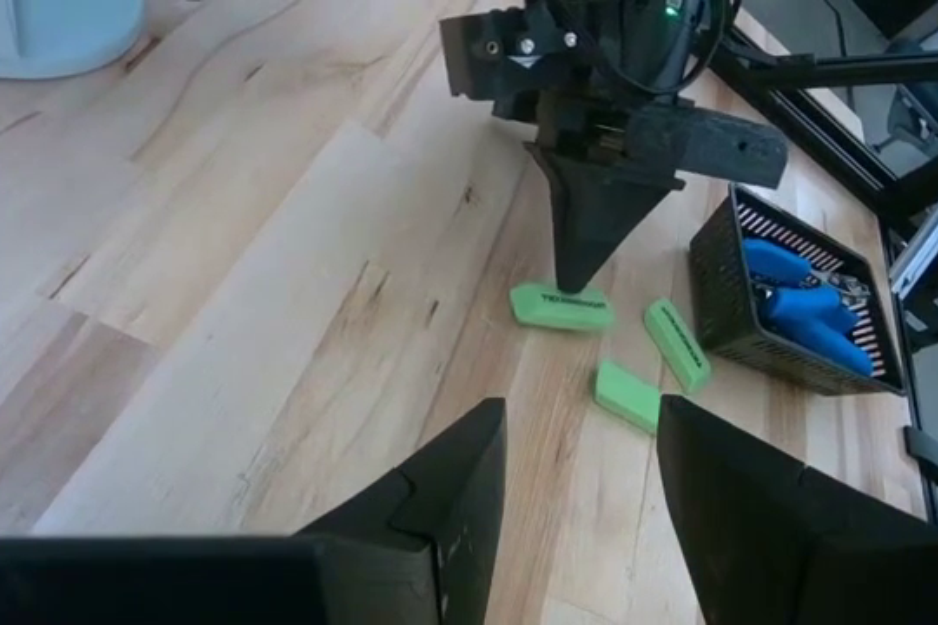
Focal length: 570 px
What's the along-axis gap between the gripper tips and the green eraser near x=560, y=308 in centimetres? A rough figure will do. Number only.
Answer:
19
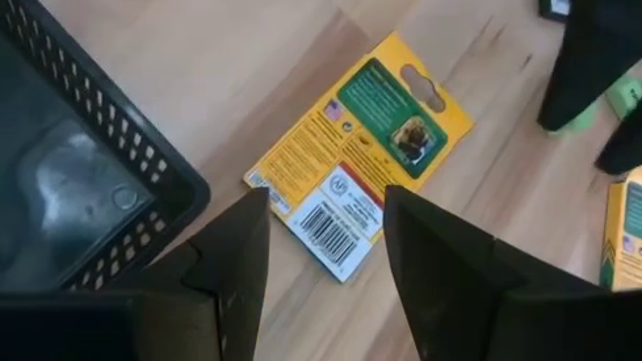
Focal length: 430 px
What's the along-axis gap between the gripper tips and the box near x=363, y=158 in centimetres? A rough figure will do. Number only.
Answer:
11
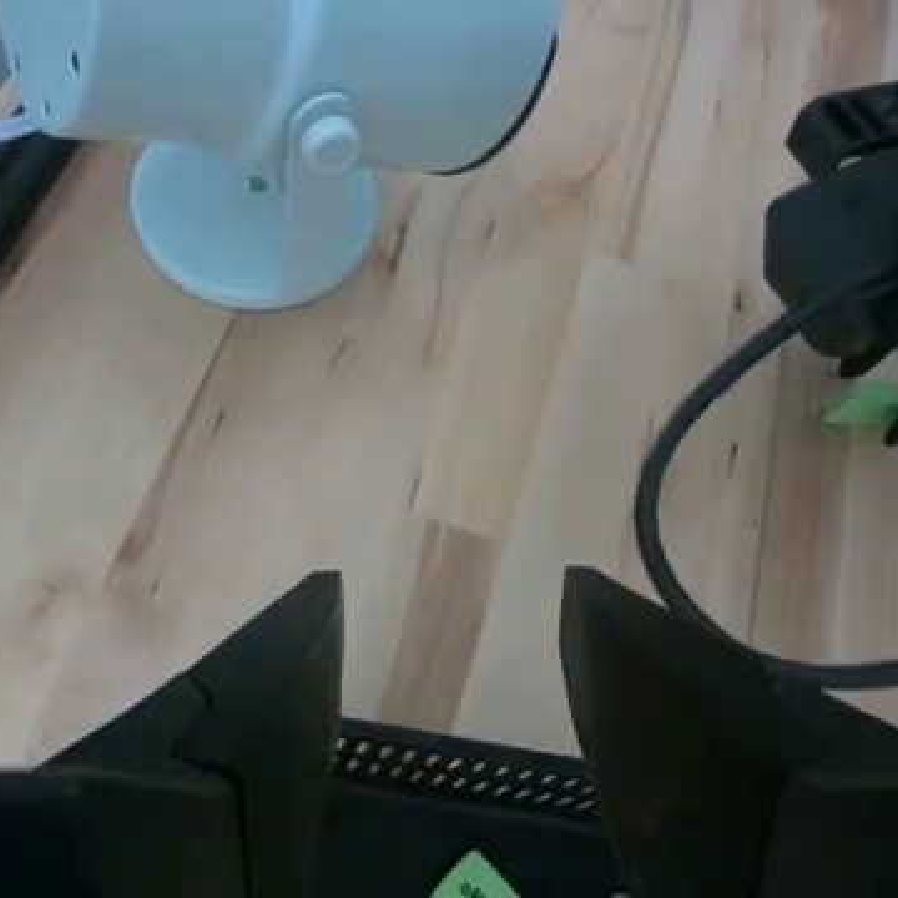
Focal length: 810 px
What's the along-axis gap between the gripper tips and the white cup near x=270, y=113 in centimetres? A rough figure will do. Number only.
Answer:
14
